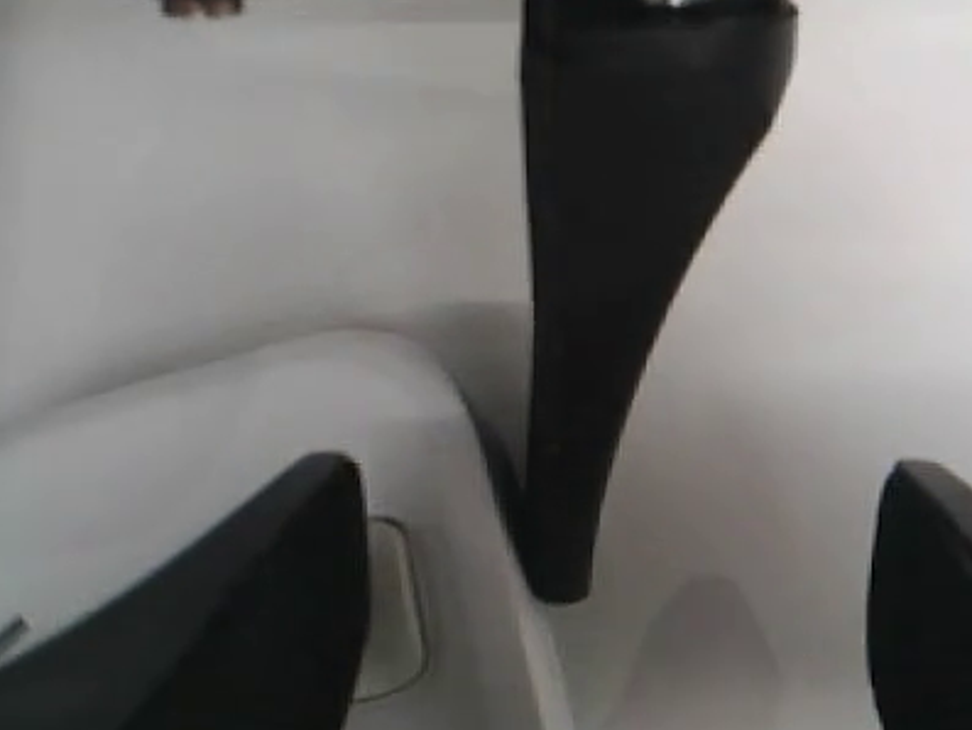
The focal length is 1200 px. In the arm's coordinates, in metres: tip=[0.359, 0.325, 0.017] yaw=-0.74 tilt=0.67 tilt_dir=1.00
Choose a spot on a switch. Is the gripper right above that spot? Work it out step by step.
Switch: at (395, 603)
Going straight down, the gripper lands at: (641, 613)
Offset right in the picture ~ -0.023 m
Offset up in the picture ~ 0.000 m
Picture right, in the arm's axes = (cos(yaw), sin(yaw)) = (cos(-0.74), sin(-0.74)) = (0.738, -0.674)
Picture up, in the arm's axes = (-sin(yaw), cos(yaw)) = (0.674, 0.738)
Move = offset right * picture right + offset up * picture up = -0.023 * (0.738, -0.674) + 0.000 * (0.674, 0.738) = (-0.017, 0.016) m
New position = tip + move = (0.359, 0.325) + (-0.017, 0.016) = (0.342, 0.341) m
Distance to move = sqrt((-0.017)**2 + 0.016**2) = 0.023 m
Lined up (within 0.02 m)? 0.023 >= 0.02, so no
